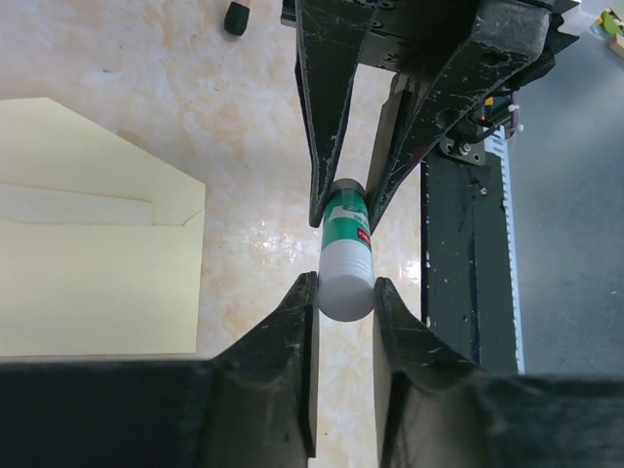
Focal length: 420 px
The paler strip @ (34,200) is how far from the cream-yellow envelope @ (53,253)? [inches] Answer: About 1.5 in.
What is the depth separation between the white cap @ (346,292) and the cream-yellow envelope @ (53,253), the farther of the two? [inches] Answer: About 6.0 in.
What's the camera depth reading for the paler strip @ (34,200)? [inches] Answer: About 11.5 in.
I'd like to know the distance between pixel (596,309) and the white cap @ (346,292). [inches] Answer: About 20.3 in.
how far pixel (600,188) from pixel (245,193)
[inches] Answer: About 20.9 in.
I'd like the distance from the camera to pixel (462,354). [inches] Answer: About 3.1 in.
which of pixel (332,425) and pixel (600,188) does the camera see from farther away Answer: Pixel (600,188).
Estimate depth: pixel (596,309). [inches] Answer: About 19.9 in.
